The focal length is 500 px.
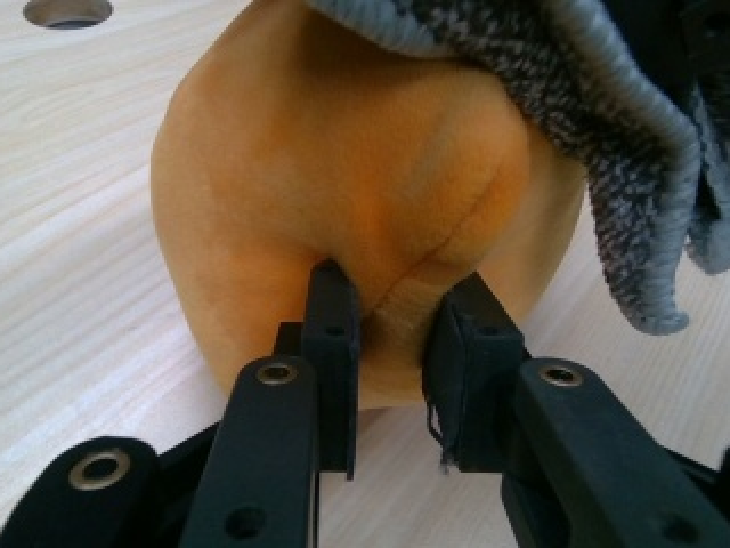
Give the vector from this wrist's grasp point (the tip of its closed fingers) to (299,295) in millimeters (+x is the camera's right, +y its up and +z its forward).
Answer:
(-18, 3, -16)

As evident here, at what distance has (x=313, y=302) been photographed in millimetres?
81

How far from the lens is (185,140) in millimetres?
90

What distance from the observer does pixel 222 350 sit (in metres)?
0.116

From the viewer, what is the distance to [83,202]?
0.201 meters

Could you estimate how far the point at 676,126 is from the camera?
0.077 metres

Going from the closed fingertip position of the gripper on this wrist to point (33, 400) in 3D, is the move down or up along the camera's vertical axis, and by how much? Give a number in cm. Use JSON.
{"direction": "down", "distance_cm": 3.2}

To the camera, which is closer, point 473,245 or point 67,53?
point 473,245

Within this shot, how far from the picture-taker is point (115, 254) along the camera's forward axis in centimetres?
18.7

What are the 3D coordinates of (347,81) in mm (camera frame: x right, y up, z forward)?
(-3, 30, 77)

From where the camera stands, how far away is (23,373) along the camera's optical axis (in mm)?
154

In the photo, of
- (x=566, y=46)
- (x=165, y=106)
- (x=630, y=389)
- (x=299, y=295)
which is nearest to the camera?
(x=566, y=46)

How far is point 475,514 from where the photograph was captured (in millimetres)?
150

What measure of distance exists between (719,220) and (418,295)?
56 millimetres

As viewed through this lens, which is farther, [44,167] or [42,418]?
[44,167]

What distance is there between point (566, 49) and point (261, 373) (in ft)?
0.213

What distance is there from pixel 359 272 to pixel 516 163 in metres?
0.033

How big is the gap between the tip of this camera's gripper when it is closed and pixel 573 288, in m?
0.128

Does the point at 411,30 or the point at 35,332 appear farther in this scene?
the point at 35,332

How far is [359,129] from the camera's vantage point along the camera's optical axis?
0.090 meters

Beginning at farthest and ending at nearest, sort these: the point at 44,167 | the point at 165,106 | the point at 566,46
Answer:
the point at 165,106, the point at 44,167, the point at 566,46

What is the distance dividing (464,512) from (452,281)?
96mm

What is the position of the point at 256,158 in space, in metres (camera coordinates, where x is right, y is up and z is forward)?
(-0.019, 0.021, 0.088)

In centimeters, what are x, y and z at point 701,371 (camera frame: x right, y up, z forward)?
(13.0, -3.8, 19.5)

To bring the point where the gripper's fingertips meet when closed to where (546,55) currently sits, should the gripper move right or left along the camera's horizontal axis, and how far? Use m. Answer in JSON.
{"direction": "right", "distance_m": 0.022}

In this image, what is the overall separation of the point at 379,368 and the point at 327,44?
0.059 metres

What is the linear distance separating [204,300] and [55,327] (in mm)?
92
